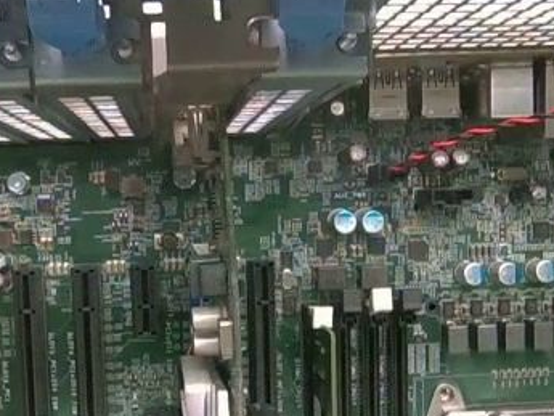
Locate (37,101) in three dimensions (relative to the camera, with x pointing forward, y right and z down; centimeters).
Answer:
(12.7, -5.0, -2.2)

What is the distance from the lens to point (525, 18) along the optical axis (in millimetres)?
167

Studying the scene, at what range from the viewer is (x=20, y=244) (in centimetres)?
21.2

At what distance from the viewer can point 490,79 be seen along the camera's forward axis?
212mm

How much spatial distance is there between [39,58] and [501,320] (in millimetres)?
192

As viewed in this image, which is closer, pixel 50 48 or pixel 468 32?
pixel 50 48

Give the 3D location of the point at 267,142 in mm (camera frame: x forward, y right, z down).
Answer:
(227, -4, -23)

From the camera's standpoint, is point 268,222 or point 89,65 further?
point 268,222

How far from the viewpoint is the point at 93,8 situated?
100 mm

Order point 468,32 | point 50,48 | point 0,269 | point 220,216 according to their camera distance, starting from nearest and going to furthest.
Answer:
point 50,48 → point 468,32 → point 0,269 → point 220,216

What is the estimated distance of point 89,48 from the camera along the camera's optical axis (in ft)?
0.353

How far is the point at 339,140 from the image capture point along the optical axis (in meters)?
0.231

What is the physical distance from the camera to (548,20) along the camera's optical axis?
0.169 meters

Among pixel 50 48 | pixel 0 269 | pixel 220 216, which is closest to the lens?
pixel 50 48

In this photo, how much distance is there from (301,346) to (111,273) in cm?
7.3

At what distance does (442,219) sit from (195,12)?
0.149 metres

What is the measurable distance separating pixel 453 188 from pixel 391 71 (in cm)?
5.1

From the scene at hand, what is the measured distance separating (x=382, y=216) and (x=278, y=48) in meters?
0.128

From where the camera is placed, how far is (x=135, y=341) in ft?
0.720

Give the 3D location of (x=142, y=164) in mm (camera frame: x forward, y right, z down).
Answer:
(220, -48, -15)

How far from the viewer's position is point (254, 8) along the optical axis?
0.372ft

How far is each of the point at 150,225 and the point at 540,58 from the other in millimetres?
137

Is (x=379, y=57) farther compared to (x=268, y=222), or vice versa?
(x=268, y=222)
